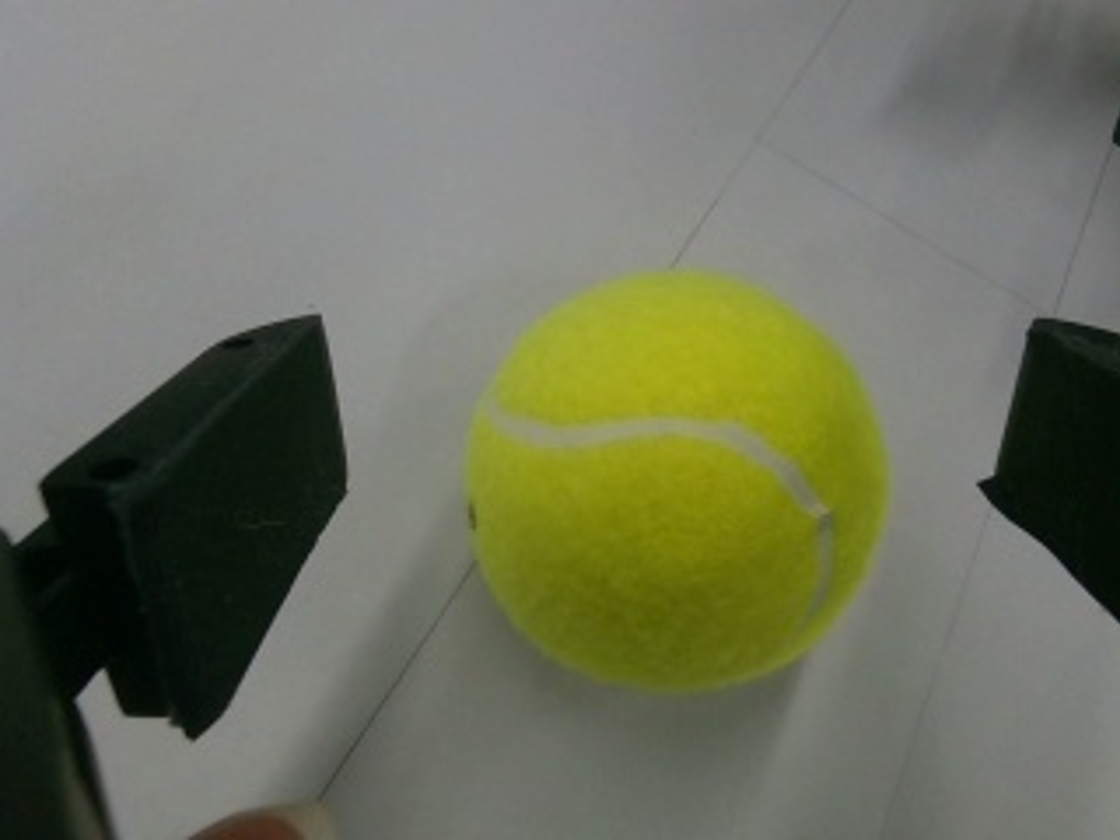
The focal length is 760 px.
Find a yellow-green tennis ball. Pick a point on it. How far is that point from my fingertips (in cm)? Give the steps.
Where the fingertips would meet: at (656, 387), depth: about 10.8 cm
Yellow-green tennis ball: at (677, 456), depth: about 9.4 cm
Ahead = object depth - fingertip depth = 9.4 - 10.8 = -1.4 cm
Right of the fingertips: about 0.2 cm
Down from the fingertips: about 0.9 cm
Distance = sqrt(ahead^2 + right^2 + down^2) = sqrt((-1.4)^2 + 0.2^2 + 0.9^2) = 1.7 cm
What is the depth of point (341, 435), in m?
0.10
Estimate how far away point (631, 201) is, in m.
0.19
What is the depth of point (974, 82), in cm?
23.6
